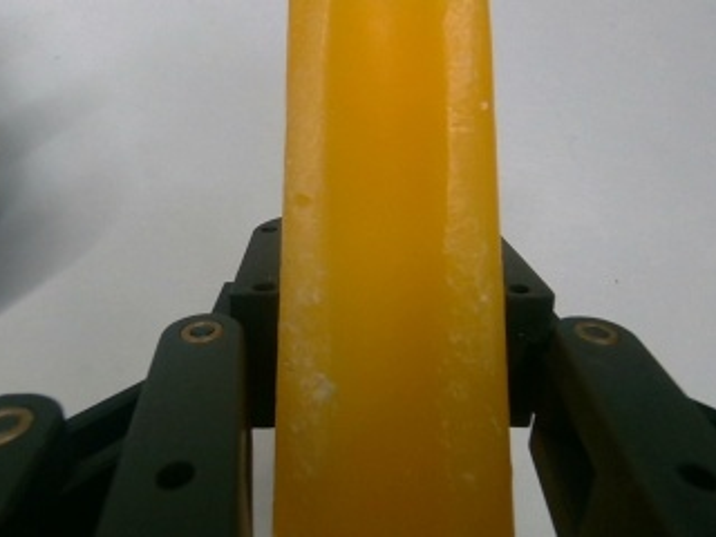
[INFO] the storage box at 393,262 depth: storage box not found
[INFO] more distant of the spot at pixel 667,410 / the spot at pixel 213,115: the spot at pixel 213,115
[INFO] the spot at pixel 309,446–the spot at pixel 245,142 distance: 6 in
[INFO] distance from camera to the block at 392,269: 3 in
